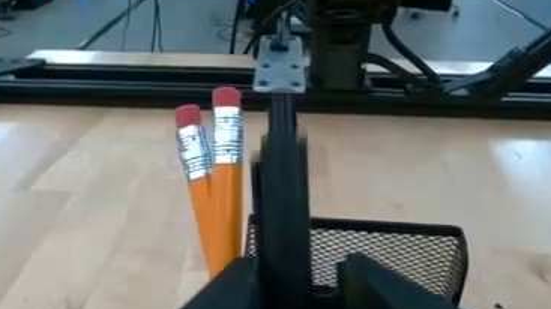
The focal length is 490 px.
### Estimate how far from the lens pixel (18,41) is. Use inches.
Around 133.3 in

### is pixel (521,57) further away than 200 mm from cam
Yep

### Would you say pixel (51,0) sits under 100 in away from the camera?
Nope

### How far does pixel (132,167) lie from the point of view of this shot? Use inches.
Around 14.5 in

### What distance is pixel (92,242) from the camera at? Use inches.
Around 11.3 in

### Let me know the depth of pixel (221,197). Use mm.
Around 111 mm

